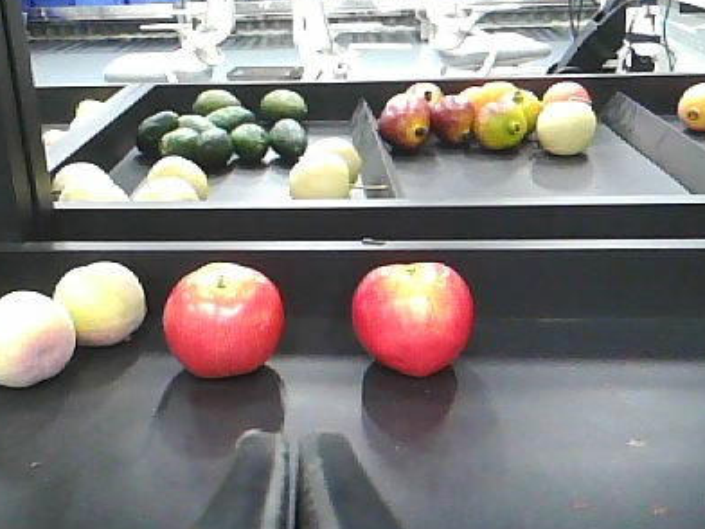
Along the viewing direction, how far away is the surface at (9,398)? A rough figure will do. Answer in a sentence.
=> The surface at (9,398) appears at a camera distance of 70 cm.
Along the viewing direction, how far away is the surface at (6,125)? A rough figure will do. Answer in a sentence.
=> The surface at (6,125) appears at a camera distance of 81 cm.
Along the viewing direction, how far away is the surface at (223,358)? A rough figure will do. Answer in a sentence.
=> The surface at (223,358) appears at a camera distance of 70 cm.
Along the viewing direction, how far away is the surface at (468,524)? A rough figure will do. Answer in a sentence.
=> The surface at (468,524) appears at a camera distance of 55 cm.
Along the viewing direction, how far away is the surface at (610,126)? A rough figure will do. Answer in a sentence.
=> The surface at (610,126) appears at a camera distance of 152 cm.
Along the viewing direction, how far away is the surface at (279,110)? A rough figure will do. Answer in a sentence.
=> The surface at (279,110) appears at a camera distance of 150 cm.
